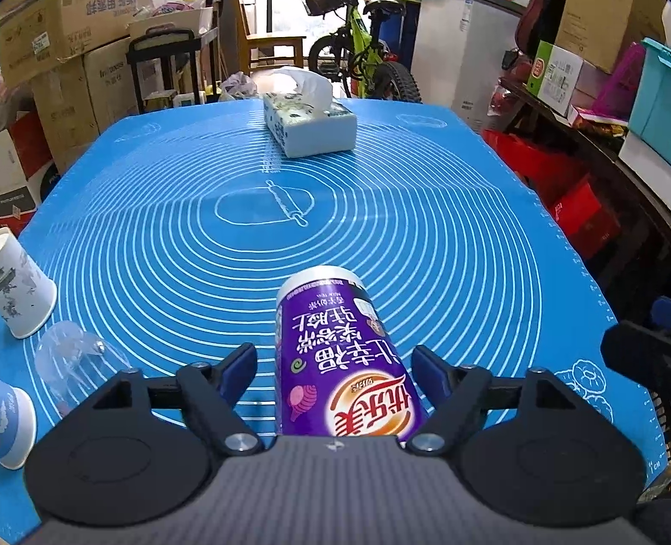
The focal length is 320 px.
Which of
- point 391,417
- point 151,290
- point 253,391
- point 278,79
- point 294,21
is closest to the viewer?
point 391,417

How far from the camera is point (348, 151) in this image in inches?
14.61

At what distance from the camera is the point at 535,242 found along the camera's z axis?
284 mm

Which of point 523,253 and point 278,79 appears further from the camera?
point 278,79

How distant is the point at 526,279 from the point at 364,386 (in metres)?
0.217

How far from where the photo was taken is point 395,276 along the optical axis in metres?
0.240

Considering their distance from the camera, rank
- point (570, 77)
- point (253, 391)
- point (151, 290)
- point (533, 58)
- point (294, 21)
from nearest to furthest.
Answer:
point (253, 391) < point (151, 290) < point (570, 77) < point (533, 58) < point (294, 21)

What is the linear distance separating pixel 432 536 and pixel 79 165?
0.558 meters

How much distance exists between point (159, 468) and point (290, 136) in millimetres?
339

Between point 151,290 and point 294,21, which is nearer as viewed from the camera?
point 151,290

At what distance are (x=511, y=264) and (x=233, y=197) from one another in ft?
0.886

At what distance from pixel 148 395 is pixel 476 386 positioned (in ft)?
0.306

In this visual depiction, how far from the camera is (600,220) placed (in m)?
0.588

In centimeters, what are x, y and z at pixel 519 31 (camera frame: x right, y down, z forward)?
(68.3, -89.7, 77.6)

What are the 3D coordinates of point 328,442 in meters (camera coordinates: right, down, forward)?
(-0.002, 0.036, 0.060)

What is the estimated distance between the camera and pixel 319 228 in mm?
271

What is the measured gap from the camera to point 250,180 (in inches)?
12.48

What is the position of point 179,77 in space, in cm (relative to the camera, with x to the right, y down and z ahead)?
(-64.8, -81.1, 102.8)

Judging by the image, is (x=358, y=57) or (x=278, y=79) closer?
(x=358, y=57)

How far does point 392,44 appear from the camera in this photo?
5.260 ft

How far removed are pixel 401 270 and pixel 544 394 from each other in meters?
0.173

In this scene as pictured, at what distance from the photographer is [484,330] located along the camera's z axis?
0.211 metres

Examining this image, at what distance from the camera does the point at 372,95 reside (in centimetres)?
82.7
